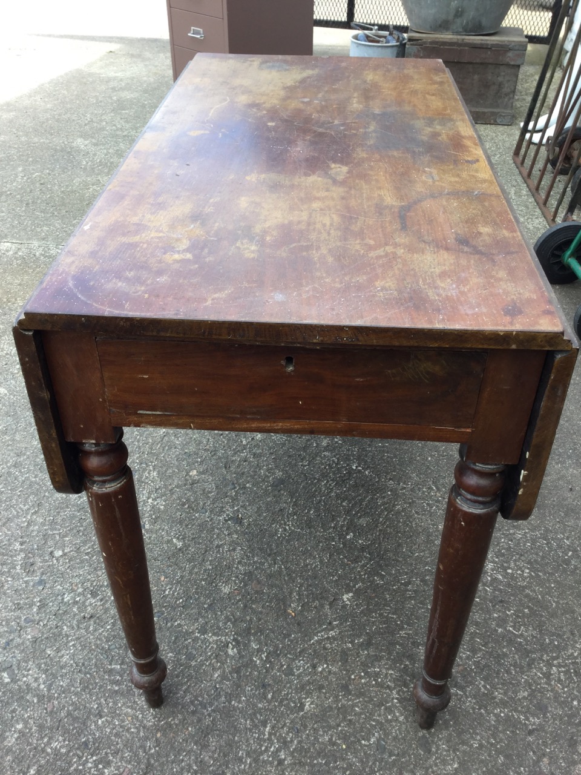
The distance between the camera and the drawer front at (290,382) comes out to 1.3 m.
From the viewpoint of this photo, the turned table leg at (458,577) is 1.4 m away.
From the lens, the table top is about 1.4 m away.
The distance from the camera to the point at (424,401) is 1.3 m.
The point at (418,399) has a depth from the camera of 1.3 m.
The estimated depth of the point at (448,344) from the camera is 1.3 m.
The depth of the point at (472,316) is 1.3 m.
